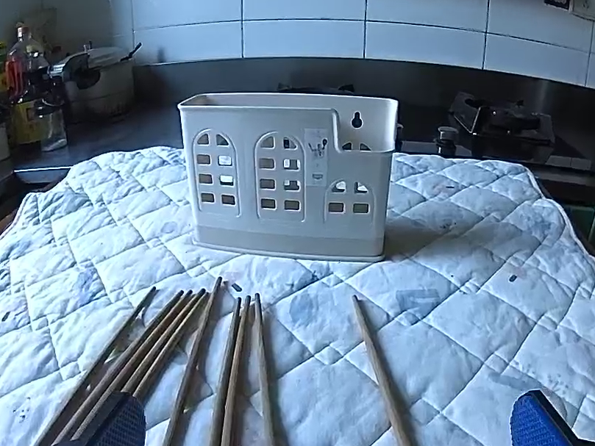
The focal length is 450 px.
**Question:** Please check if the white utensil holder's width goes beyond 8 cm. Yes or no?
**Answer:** Yes.

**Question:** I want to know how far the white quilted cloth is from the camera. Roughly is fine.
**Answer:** 37 cm.

